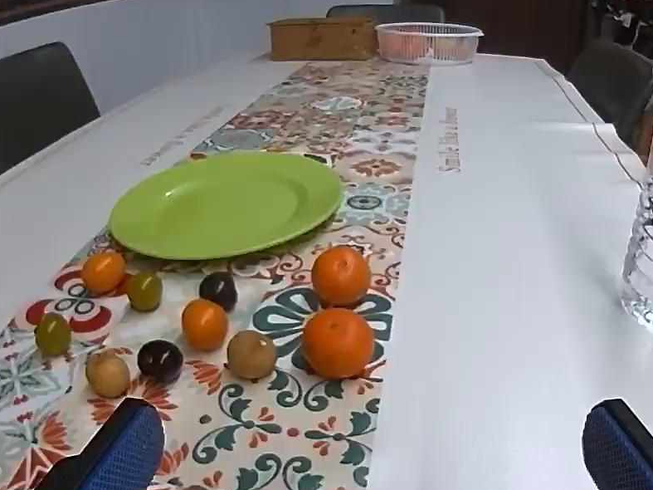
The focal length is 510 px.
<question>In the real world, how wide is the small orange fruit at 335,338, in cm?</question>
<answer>4</answer>
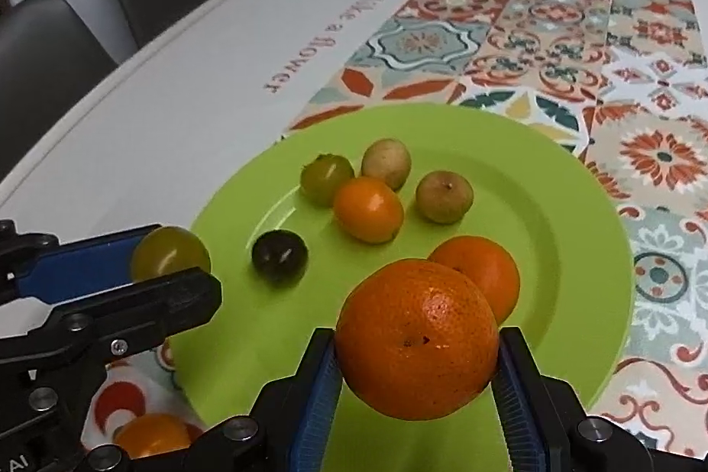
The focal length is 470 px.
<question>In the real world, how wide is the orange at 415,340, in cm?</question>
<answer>4</answer>
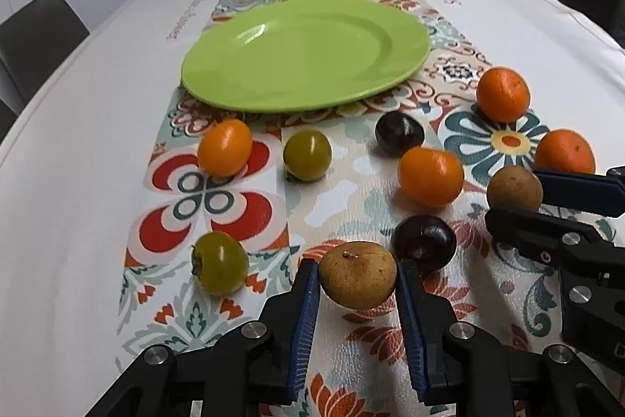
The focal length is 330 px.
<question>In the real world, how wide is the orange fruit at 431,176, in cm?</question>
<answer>3</answer>
